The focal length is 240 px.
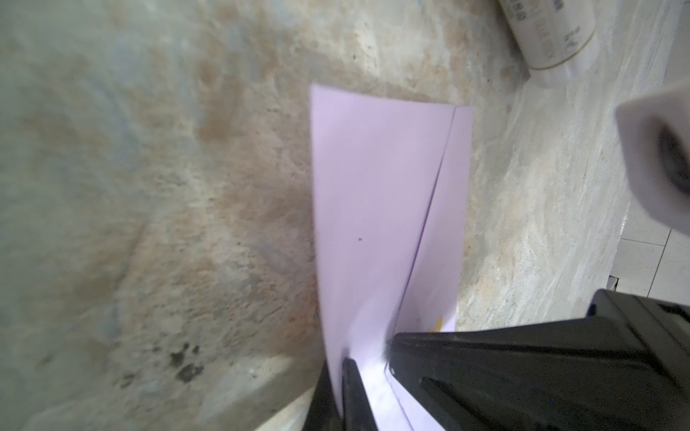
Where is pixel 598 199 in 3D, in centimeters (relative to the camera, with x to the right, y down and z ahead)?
(30.7, -3.3, 27.8)

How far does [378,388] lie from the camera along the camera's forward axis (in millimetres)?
116

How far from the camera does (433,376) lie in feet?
0.314

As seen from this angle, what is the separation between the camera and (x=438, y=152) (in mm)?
105

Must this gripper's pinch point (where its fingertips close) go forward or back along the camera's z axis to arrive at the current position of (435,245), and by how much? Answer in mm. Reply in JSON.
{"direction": "forward", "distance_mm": 24}

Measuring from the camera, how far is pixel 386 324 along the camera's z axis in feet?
0.359

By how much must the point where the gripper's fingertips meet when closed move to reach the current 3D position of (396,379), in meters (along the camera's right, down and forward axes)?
(0.031, 0.015, 0.019)

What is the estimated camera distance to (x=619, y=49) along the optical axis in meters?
0.202

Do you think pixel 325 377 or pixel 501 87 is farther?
pixel 501 87

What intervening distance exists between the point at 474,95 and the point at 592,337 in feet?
0.325

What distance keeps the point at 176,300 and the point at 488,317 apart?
19.7 cm

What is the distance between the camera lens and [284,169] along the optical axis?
70mm

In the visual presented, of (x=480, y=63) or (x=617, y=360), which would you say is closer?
(x=617, y=360)

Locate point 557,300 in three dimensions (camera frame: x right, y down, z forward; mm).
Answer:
(262, 78, 280)

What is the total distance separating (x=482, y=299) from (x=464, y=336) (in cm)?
8.7

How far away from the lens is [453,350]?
90 millimetres

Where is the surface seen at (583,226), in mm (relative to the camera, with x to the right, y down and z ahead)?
(279, -3, 267)

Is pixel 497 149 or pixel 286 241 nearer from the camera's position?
pixel 286 241

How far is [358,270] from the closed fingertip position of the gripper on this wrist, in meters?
0.037

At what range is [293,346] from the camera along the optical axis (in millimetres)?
85

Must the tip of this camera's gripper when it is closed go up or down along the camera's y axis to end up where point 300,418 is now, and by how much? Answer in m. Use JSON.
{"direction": "down", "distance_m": 0.019}

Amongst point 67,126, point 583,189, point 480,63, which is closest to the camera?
point 67,126

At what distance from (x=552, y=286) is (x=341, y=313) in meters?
0.279

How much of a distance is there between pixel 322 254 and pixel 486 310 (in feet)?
0.498

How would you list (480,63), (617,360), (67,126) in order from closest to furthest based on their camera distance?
1. (67,126)
2. (617,360)
3. (480,63)

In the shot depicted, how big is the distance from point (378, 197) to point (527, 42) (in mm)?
103

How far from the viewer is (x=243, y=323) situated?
7.4 centimetres
